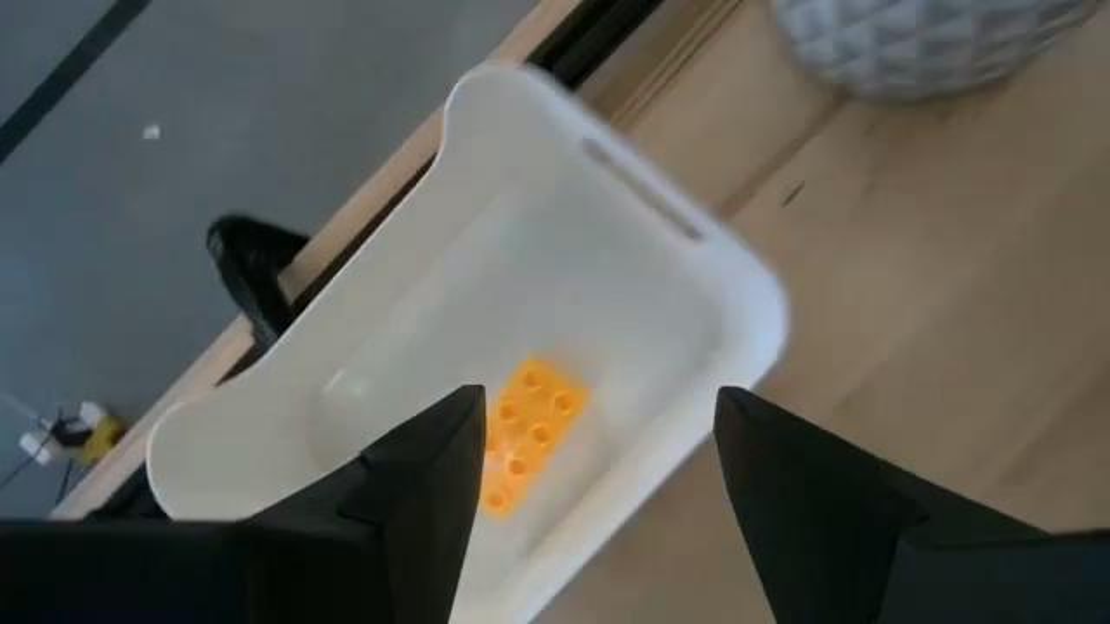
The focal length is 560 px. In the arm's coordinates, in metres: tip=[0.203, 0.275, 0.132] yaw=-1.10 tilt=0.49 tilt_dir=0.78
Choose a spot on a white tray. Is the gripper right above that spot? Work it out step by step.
White tray: pixel (573, 141)
Spot straight below the gripper: (635, 398)
Gap right in the image: about -0.019 m
Gap up in the image: about 0.095 m
Image right, in the arm's axes = (cos(yaw), sin(yaw)) = (cos(-1.10), sin(-1.10)) = (0.454, -0.891)
Image up, in the arm's axes = (-sin(yaw), cos(yaw)) = (0.891, 0.454)
Move = gap right * image right + gap up * image up = -0.019 * (0.454, -0.891) + 0.095 * (0.891, 0.454) = (0.076, 0.060) m
New position = tip + move = (0.203, 0.275) + (0.076, 0.060) = (0.279, 0.335) m
Distance to move = sqrt(0.076^2 + 0.060^2) = 0.097 m
Lined up (within 0.02 m)? 0.097 >= 0.02, so no
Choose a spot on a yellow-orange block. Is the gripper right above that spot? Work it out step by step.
Yellow-orange block: pixel (528, 425)
Spot straight below the gripper: (635, 398)
Gap right in the image: about -0.043 m
Gap up in the image: about -0.011 m
Image right, in the arm's axes = (cos(yaw), sin(yaw)) = (cos(-1.10), sin(-1.10)) = (0.454, -0.891)
Image up, in the arm's axes = (-sin(yaw), cos(yaw)) = (0.891, 0.454)
Move = gap right * image right + gap up * image up = -0.043 * (0.454, -0.891) + (-0.011) * (0.891, 0.454) = (-0.029, 0.033) m
New position = tip + move = (0.203, 0.275) + (-0.029, 0.033) = (0.174, 0.308) m
Distance to move = sqrt((-0.029)^2 + 0.033^2) = 0.044 m
Lined up (within 0.02 m)? 0.044 >= 0.02, so no
